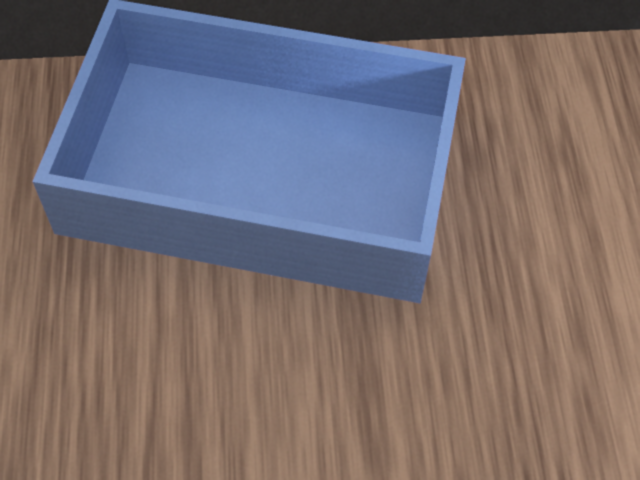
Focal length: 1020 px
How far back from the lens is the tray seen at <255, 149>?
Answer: 34.6 centimeters.
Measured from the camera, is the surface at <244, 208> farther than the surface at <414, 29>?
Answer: No.
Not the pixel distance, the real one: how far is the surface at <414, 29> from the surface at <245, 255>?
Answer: 23.0 centimeters.
